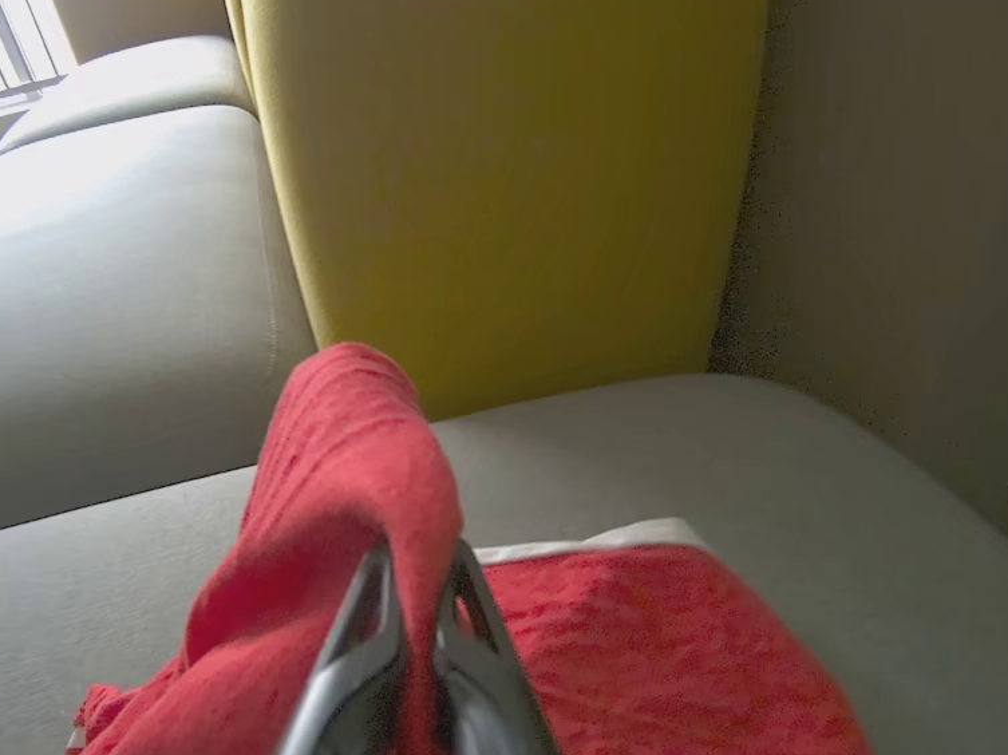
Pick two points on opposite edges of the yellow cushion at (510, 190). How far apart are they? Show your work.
True size ≈ 29.4 cm
Opposite edges: (279, 190), (740, 190)
Size in pixels = 740 − 279 = 461 px
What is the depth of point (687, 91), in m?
0.380
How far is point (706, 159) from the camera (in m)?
0.406
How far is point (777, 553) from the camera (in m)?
0.282
